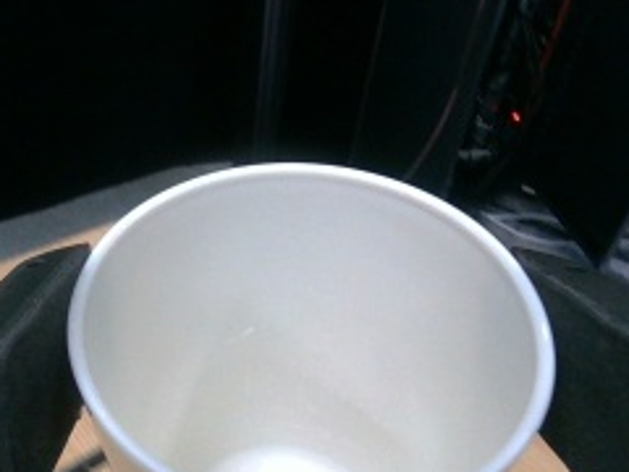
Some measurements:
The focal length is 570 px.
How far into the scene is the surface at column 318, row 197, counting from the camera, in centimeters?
10.9 cm

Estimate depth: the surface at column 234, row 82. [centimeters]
143.4 cm

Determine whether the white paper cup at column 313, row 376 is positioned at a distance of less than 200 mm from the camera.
yep

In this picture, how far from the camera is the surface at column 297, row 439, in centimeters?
14.8 cm

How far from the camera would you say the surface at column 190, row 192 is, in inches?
3.8 in

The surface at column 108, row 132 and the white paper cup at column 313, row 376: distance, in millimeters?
1196 mm

